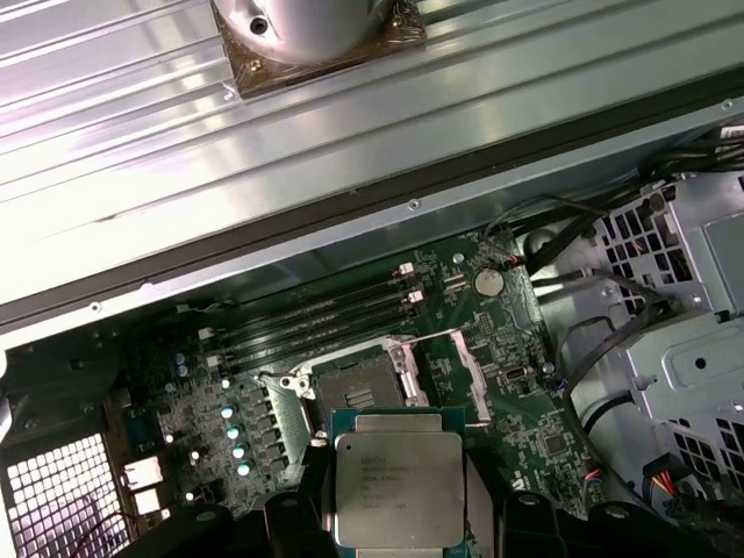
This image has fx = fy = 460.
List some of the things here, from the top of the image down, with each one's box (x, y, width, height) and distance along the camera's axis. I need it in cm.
silver cylindrical metal part: [214, 0, 179, 64], 34.0 cm
black cable: [494, 179, 151, 57], 32.1 cm
black cable: [482, 194, 125, 44], 32.5 cm
black cable: [525, 214, 71, 62], 34.4 cm
green motherboard: [126, 231, 461, 285], 33.2 cm
black cable: [531, 269, 125, 29], 31.2 cm
black cable: [584, 391, 51, 44], 32.9 cm
black cable: [642, 475, 10, 32], 29.7 cm

